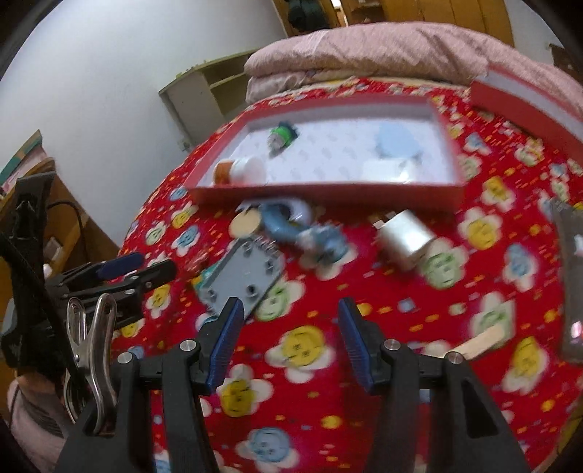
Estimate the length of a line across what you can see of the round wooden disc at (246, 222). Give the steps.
Physical size: about 3.2 cm
Edge pixels: (228, 230), (261, 217)
Apparent size = sqrt((261 - 228)^2 + (230 - 217)^2) = 35 px
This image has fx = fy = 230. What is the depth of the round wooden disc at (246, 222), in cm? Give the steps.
Depth = focal length * physical size / apparent size = 230 * 3.2 / 35 = 21.0 cm
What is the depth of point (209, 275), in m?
0.170
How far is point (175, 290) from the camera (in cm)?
19.8
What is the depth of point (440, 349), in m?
0.103
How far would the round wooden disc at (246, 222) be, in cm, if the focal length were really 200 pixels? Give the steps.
Depth = focal length * physical size / apparent size = 200 * 3.2 / 35 = 18.3 cm
